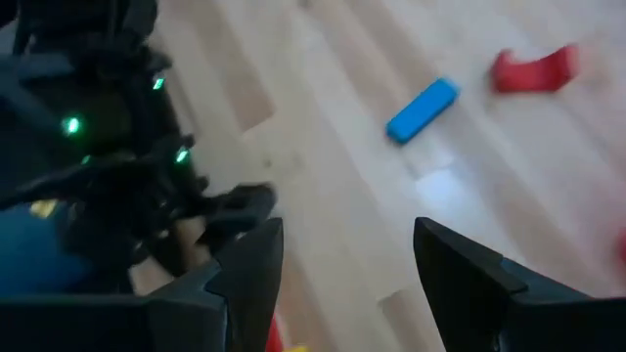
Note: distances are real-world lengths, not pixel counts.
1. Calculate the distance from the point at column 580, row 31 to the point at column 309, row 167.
29.8 cm
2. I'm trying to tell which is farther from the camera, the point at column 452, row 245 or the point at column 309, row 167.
the point at column 309, row 167
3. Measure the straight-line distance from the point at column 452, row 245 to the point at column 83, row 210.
22.7 cm
